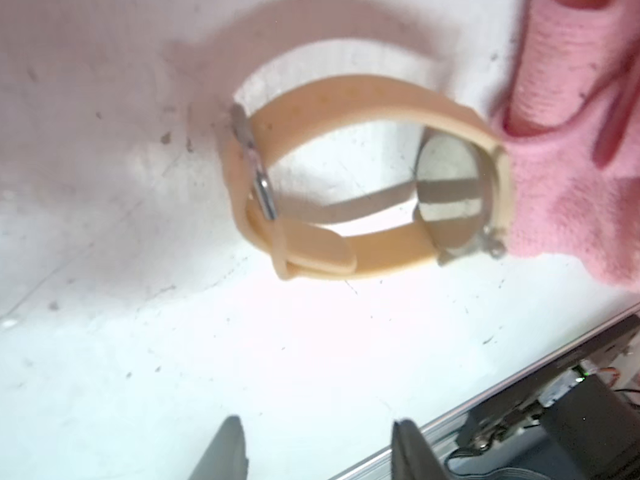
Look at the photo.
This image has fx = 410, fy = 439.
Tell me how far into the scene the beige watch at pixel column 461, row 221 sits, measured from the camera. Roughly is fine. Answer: Around 11 centimeters.
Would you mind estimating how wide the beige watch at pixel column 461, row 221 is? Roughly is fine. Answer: Around 6 centimeters.
